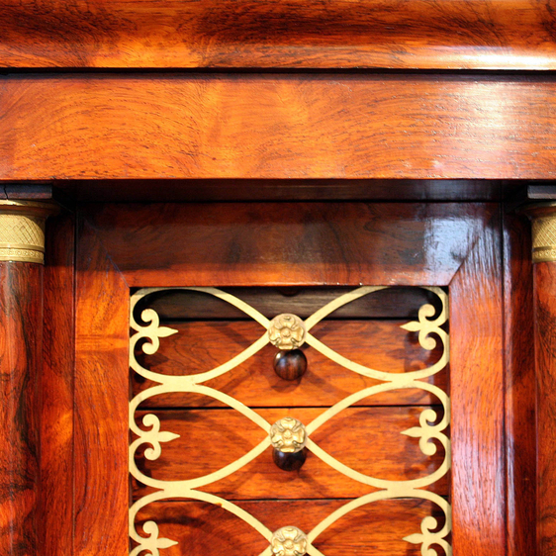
Euclidean the gilt capital on column at (10, 230)–the column shaft at (6, 409) (cm):
12
the column shaft at (6, 409) distance to camera (cm):
55
distance camera to the spot at pixel (401, 295) (cm):
64
viewer distance to the gilt capital on column at (10, 230) (cm):
56
camera depth of the spot at pixel (22, 35) (cm):
54
the spot at pixel (59, 357) depth (from camera) (cm):
60
